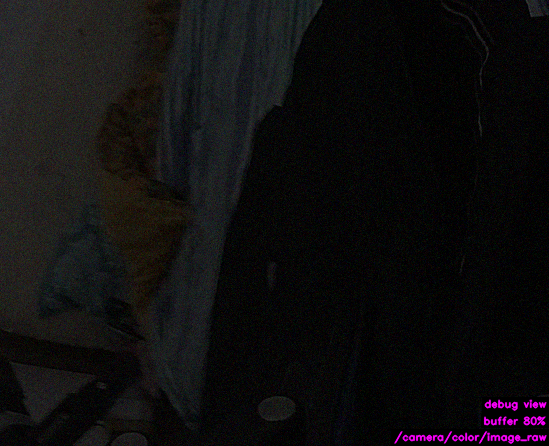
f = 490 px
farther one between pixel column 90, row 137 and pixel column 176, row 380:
pixel column 90, row 137
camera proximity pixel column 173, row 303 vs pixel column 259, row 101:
pixel column 259, row 101
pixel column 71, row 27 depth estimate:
136 cm
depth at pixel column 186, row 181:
97 cm
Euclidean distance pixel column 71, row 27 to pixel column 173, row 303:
98 cm
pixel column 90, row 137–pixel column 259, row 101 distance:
95 cm
